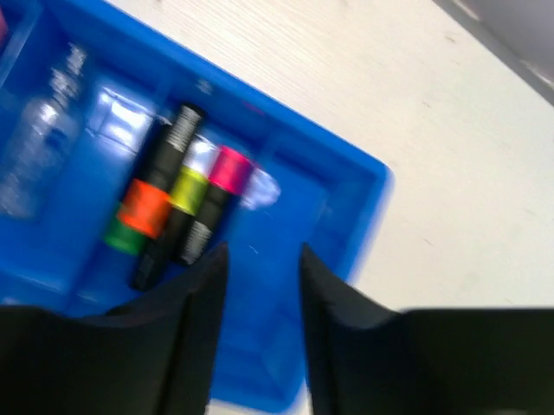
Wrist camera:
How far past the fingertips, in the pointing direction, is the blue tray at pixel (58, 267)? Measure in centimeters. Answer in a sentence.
The remaining forward travel before the fingers are even with the blue tray at pixel (58, 267) is 4.8 cm.

